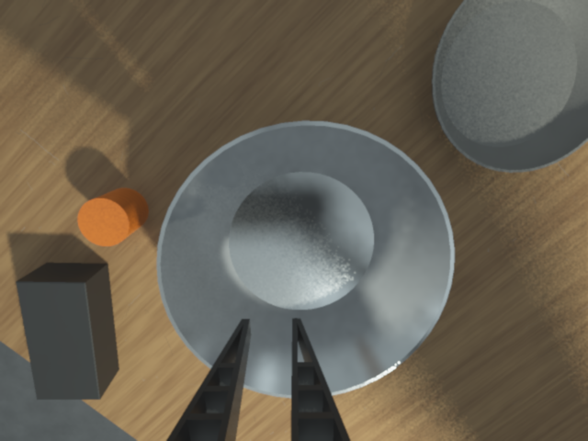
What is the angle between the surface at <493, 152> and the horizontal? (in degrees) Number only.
48
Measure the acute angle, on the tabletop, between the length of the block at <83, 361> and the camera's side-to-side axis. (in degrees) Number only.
88
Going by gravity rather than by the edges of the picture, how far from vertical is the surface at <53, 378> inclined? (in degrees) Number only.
90
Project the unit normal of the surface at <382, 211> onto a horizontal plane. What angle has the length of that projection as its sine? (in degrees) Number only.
59
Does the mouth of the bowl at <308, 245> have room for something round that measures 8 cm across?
yes
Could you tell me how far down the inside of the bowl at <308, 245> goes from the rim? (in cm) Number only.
4
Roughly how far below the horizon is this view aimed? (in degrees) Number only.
74
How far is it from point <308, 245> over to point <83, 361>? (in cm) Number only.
13
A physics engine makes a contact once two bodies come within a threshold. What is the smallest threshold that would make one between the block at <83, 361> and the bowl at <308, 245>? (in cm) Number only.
5
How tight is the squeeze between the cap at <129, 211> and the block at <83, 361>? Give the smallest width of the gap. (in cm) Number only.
2
